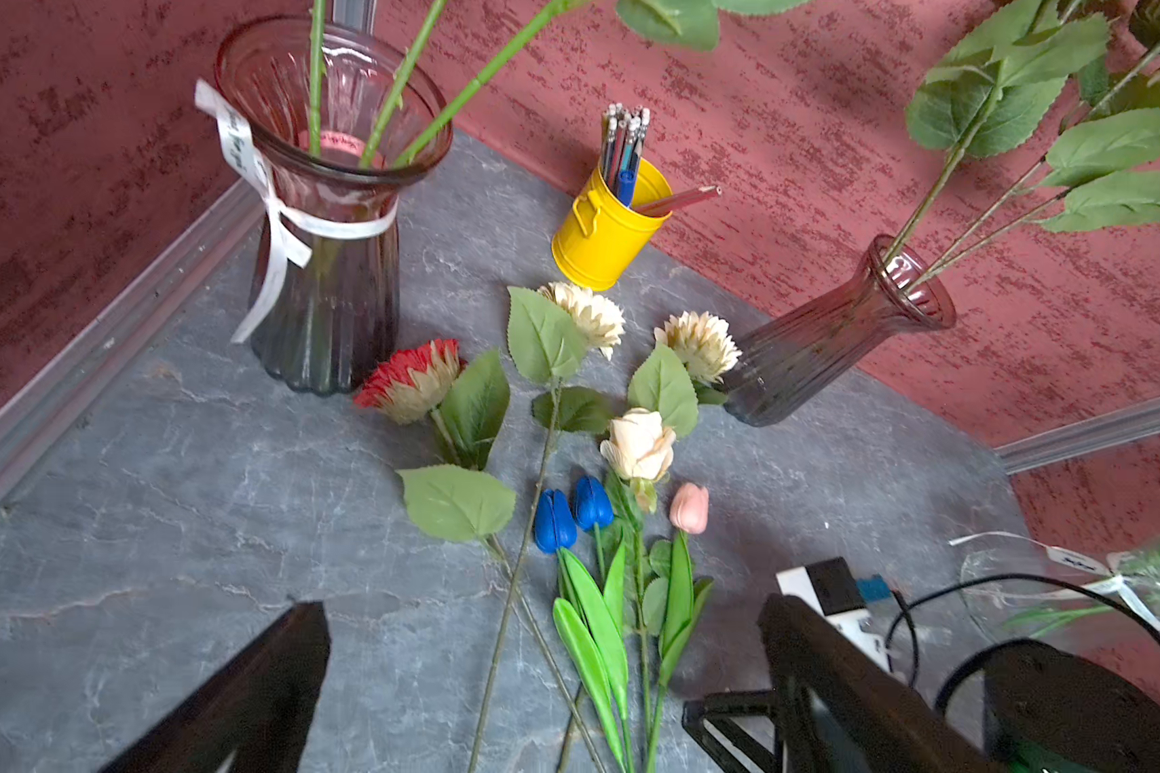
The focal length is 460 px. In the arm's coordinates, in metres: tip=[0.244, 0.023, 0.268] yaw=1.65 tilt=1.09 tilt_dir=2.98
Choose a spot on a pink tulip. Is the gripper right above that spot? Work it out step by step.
Pink tulip: at (689, 507)
Where the gripper would land: (377, 658)
Offset right in the picture: about 0.252 m
Offset up in the picture: about 0.113 m
Picture right, in the arm's axes = (cos(yaw), sin(yaw)) = (cos(1.65), sin(1.65)) = (-0.079, 0.997)
Picture up, in the arm's axes = (-sin(yaw), cos(yaw)) = (-0.997, -0.079)
Move = offset right * picture right + offset up * picture up = 0.252 * (-0.079, 0.997) + 0.113 * (-0.997, -0.079) = (-0.133, 0.242) m
Target = tip + move = (0.244, 0.023) + (-0.133, 0.242) = (0.111, 0.265) m
Distance to move = sqrt((-0.133)^2 + 0.242^2) = 0.276 m
Lined up (within 0.02 m)? 0.276 >= 0.02, so no
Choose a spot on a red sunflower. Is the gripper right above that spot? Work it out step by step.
Red sunflower: at (410, 378)
Where the gripper would land: (377, 658)
Offset right in the picture: about -0.016 m, ignoring height (the point only appears right of the landing spot because of the viewpoint)
Offset up in the picture: about 0.158 m
Picture right, in the arm's axes = (cos(yaw), sin(yaw)) = (cos(1.65), sin(1.65)) = (-0.079, 0.997)
Picture up, in the arm's axes = (-sin(yaw), cos(yaw)) = (-0.997, -0.079)
Move = offset right * picture right + offset up * picture up = -0.016 * (-0.079, 0.997) + 0.158 * (-0.997, -0.079) = (-0.156, -0.028) m
Target = tip + move = (0.244, 0.023) + (-0.156, -0.028) = (0.088, -0.005) m
Distance to move = sqrt((-0.156)^2 + (-0.028)^2) = 0.158 m
Lined up (within 0.02 m)? 0.158 >= 0.02, so no
